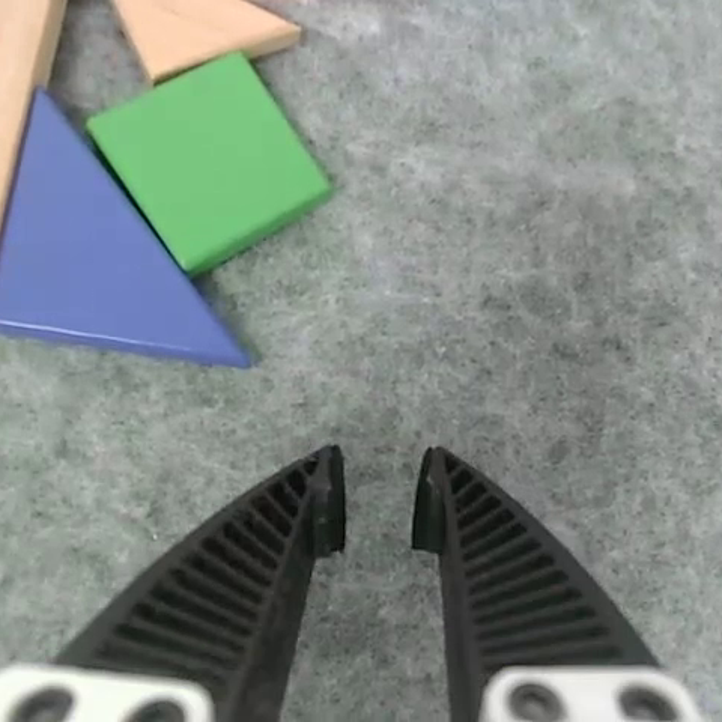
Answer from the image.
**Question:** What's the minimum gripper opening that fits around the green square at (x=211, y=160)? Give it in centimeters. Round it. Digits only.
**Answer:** 4

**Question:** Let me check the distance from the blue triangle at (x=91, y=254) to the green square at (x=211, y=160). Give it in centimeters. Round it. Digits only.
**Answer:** 3

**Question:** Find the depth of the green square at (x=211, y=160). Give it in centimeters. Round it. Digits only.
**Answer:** 14

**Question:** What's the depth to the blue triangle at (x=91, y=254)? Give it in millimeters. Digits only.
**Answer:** 128

